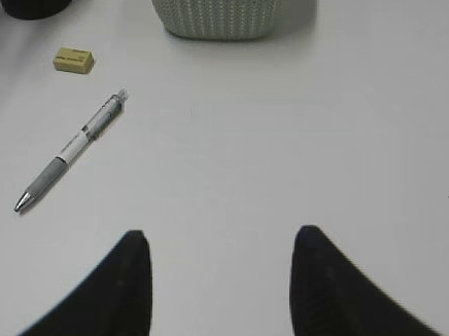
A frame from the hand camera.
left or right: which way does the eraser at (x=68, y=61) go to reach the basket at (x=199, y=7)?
Right
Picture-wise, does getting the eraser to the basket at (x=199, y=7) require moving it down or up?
Up
